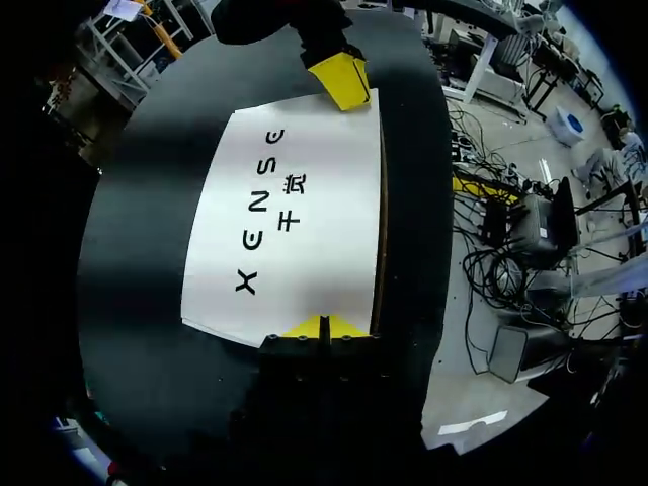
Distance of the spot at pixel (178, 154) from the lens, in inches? About 8.7 in.
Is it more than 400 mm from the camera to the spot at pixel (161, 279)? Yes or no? no
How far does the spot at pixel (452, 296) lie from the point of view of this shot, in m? That's 0.743 m.
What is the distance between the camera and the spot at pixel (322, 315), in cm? About 10.6 cm from the camera.
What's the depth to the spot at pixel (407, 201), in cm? That's 17.1 cm.
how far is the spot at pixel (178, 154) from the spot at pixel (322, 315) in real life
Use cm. Around 27.4 cm, point to point.
